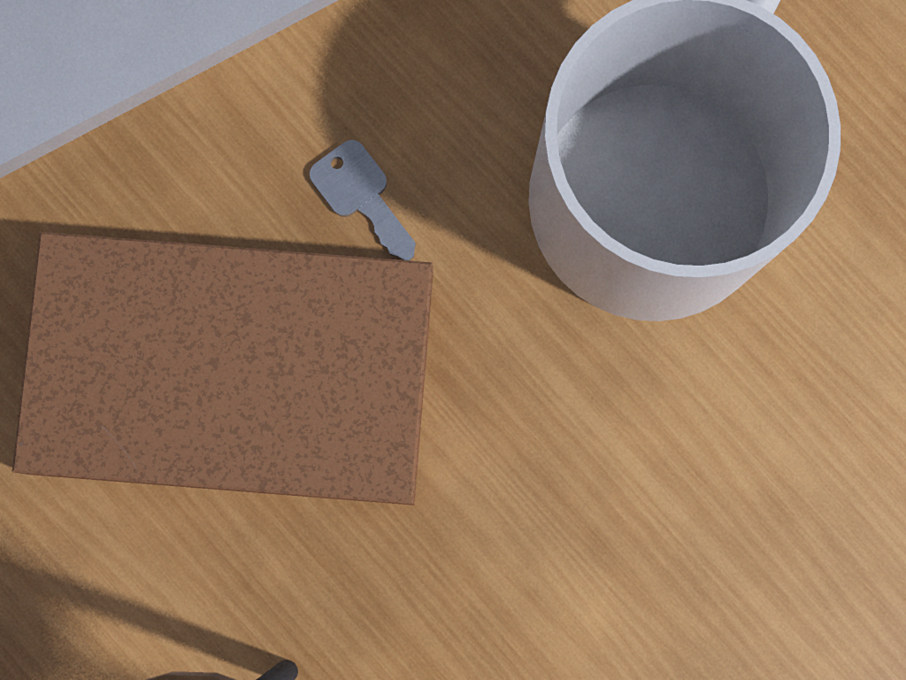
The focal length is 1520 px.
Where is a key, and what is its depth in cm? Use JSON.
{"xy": [361, 194], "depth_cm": 47.1}
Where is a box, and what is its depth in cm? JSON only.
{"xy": [225, 368], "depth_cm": 44.6}
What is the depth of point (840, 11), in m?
0.482
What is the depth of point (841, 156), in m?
0.476
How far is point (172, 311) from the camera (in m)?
0.448
